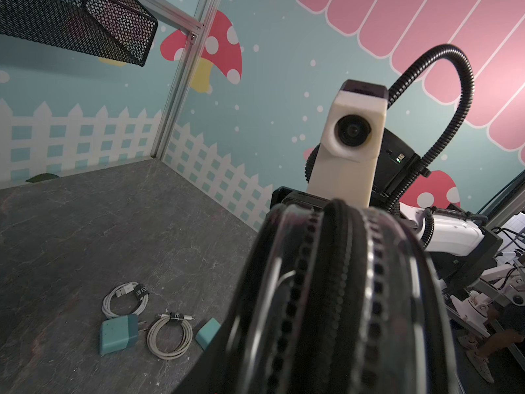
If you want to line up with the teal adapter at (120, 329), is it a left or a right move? Left.
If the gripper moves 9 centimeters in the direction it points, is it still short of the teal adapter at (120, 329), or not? Yes.
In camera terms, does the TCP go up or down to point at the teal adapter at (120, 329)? Down.
